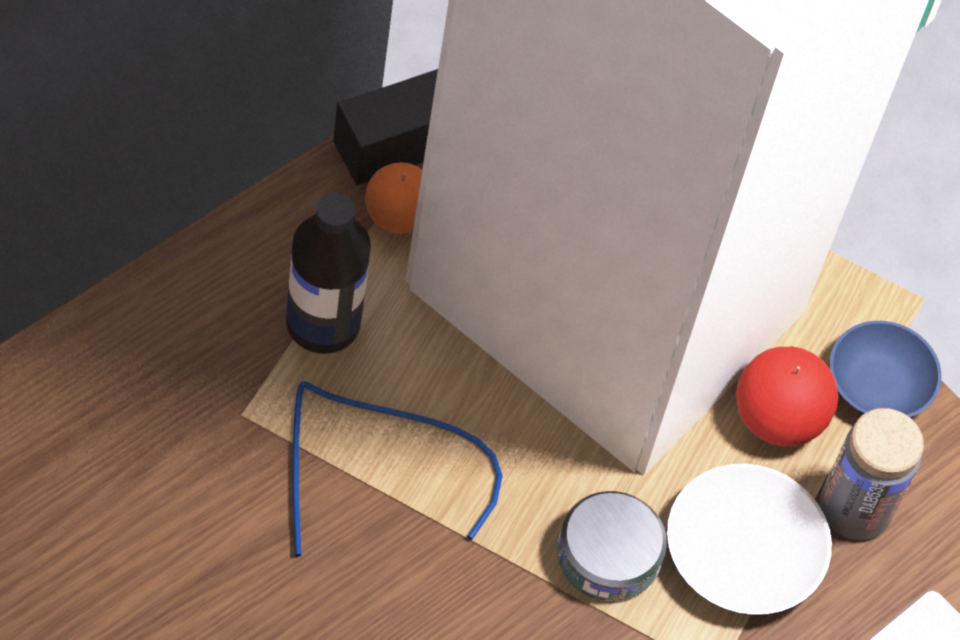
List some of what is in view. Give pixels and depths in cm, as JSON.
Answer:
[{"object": "bowl", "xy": [885, 368], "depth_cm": 241.0}]

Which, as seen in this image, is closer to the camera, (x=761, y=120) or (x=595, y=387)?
(x=761, y=120)

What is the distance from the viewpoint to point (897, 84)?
3.517 m

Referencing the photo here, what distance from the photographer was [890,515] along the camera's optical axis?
230.3 cm

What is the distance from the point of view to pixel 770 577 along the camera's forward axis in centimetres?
230.1

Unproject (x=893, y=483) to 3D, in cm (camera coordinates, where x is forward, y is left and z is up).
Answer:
(224.1, -32.5, -12.9)

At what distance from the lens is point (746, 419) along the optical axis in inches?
91.91

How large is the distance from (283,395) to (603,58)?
0.510 metres

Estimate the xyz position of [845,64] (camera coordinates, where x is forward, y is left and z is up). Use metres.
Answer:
(1.976, -0.254, 0.177)

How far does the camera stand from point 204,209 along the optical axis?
115.94 inches

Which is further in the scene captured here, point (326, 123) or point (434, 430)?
point (326, 123)

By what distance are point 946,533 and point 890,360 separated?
162 mm

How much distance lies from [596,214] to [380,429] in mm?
326

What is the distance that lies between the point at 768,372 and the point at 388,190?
35.4 centimetres

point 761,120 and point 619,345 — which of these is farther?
point 619,345

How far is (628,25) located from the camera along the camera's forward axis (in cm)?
192.2

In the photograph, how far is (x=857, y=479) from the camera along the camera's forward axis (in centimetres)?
224.9

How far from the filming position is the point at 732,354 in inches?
90.90
